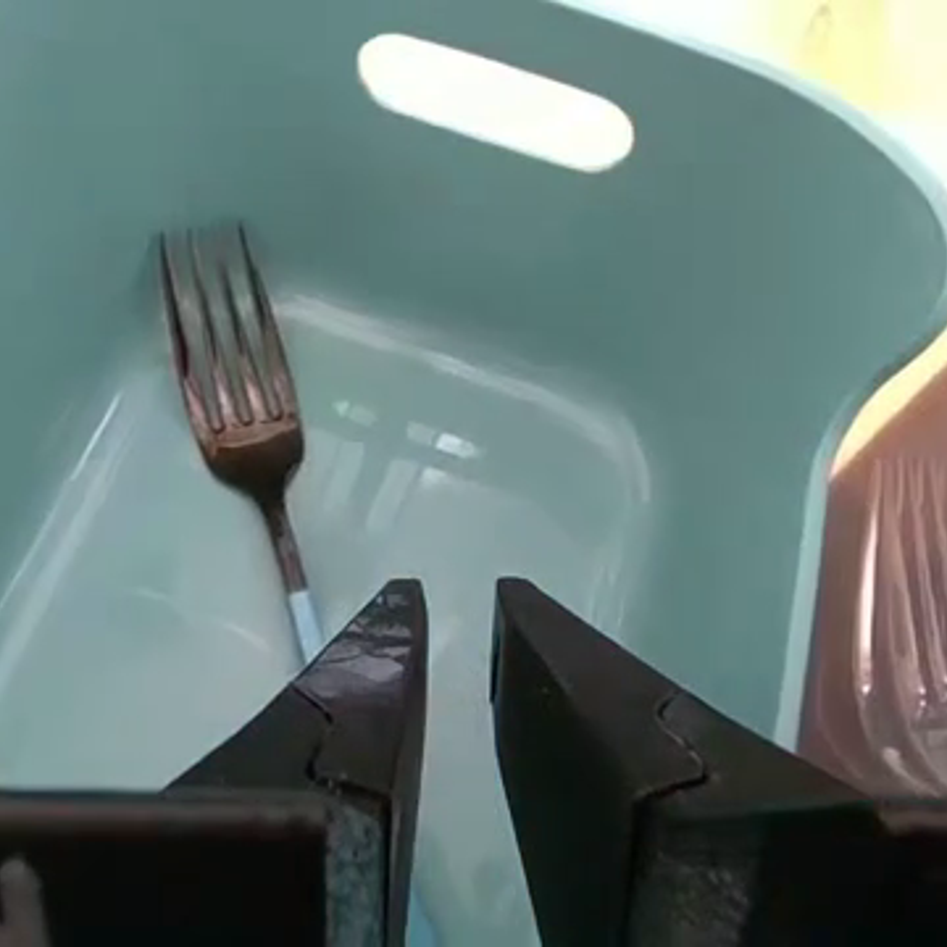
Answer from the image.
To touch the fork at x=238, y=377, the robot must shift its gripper 4 cm left, 2 cm up and 7 cm forward.
